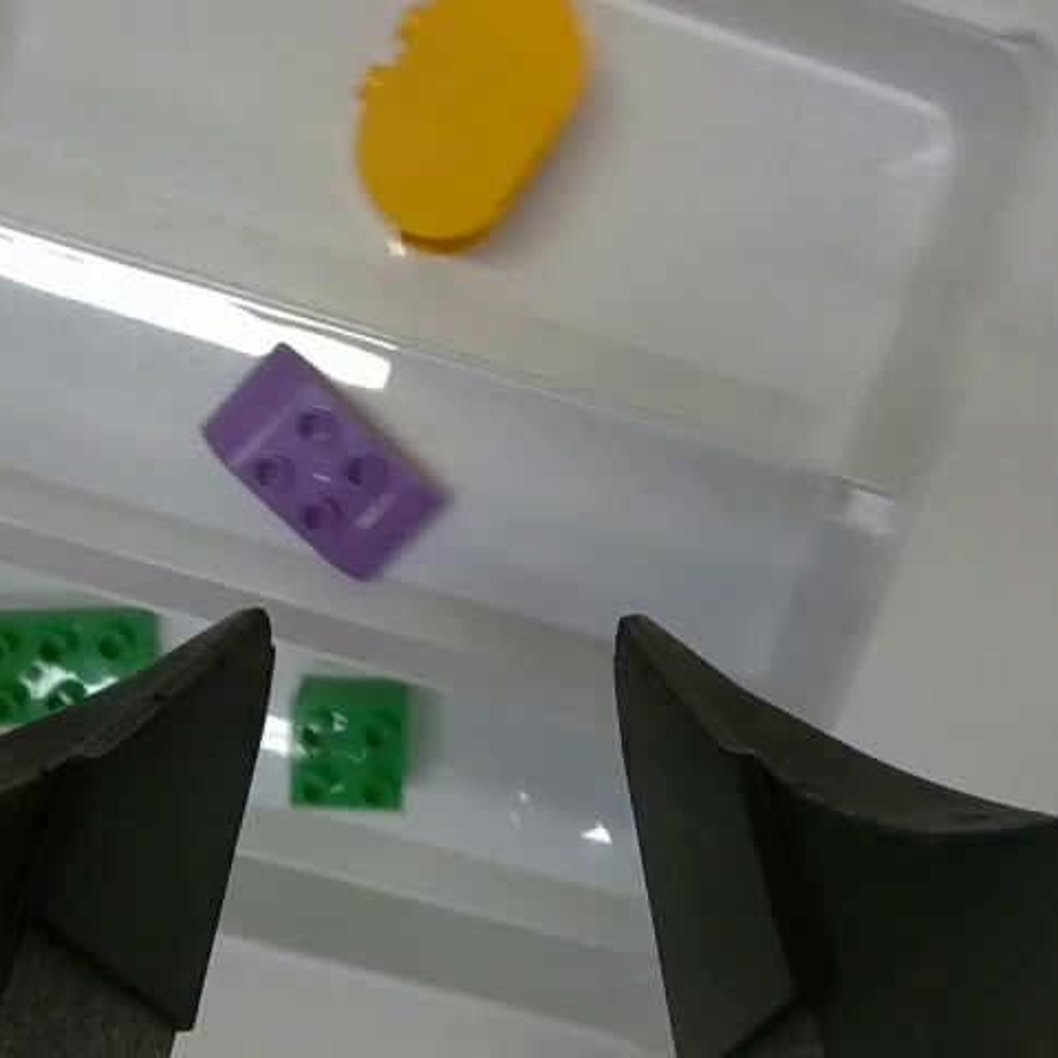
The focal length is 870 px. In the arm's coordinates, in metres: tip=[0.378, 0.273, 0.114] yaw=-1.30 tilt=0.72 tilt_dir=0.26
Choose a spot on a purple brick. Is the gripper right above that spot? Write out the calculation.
Purple brick: at (322, 459)
Where the gripper would land: (450, 542)
Error right in the image ≈ -0.032 m
Error up in the image ≈ 0.024 m
Image right, in the arm's axes = (cos(yaw), sin(yaw)) = (cos(-1.30), sin(-1.30)) = (0.267, -0.964)
Image up, in the arm's axes = (-sin(yaw), cos(yaw)) = (0.964, 0.267)
Move = error right · image right + error up · image up = -0.032 · (0.267, -0.964) + 0.024 · (0.964, 0.267) = (0.015, 0.037) m
Goal = tip + move = (0.378, 0.273) + (0.015, 0.037) = (0.393, 0.310) m
Length of the move = √(0.015² + 0.037²) = 0.040 m
Lined up (within 0.02 m)? 0.040 ≥ 0.02, so no
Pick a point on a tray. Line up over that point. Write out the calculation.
Tray: at (984, 89)
Where the gripper would land: (450, 542)
Error right in the image ≈ 0.137 m
Error up in the image ≈ 0.119 m
Image right, in the arm's axes = (cos(yaw), sin(yaw)) = (cos(-1.30), sin(-1.30)) = (0.267, -0.964)
Image up, in the arm's axes = (-sin(yaw), cos(yaw)) = (0.964, 0.267)
Move = error right · image right + error up · image up = 0.137 · (0.267, -0.964) + 0.119 · (0.964, 0.267) = (0.151, -0.100) m
Goal = tip + move = (0.378, 0.273) + (0.151, -0.100) = (0.529, 0.173) m
Length of the move = √(0.151² + (-0.100)²) = 0.181 m
Lined up to begin with (within 0.02 m)? 0.181 ≥ 0.02, so no
